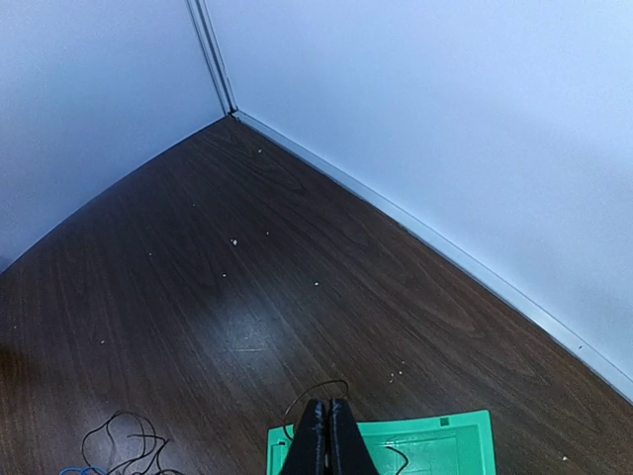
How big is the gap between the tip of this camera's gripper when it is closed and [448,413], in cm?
24.7

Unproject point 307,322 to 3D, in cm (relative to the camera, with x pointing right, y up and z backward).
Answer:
(-1.6, -9.6, -36.4)

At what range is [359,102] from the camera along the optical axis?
407 millimetres

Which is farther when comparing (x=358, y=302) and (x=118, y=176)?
(x=118, y=176)

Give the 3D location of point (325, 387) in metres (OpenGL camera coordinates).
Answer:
(0.004, -0.151, -0.312)

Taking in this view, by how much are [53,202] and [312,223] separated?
1.962ft

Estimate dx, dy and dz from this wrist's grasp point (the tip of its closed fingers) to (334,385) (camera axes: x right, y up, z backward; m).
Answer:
(0.012, -0.095, -0.220)

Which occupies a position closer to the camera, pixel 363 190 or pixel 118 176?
pixel 363 190

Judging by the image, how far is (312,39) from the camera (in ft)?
1.303

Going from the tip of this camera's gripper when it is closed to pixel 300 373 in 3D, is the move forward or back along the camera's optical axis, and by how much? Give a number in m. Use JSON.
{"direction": "forward", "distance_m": 0.233}

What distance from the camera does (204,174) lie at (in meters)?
0.575

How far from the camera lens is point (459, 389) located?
288mm

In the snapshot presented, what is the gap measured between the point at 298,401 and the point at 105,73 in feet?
2.243

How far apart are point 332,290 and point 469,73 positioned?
273 mm

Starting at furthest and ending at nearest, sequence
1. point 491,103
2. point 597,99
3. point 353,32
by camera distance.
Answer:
point 353,32 > point 491,103 > point 597,99

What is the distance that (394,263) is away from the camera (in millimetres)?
396

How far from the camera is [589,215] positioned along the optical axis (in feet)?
0.751

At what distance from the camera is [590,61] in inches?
6.38

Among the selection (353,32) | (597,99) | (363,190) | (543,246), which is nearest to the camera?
(597,99)

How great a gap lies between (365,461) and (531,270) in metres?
0.344

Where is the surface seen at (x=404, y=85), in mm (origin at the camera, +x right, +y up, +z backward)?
(89, 162, -331)

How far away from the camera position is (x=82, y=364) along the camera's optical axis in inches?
13.91

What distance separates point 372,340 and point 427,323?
6.3cm

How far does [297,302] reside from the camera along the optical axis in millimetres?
382

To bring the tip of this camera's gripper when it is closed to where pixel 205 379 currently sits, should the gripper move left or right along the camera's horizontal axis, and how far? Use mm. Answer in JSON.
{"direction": "left", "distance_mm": 129}

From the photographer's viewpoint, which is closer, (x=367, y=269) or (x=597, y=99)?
(x=597, y=99)

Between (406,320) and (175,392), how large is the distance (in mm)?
269
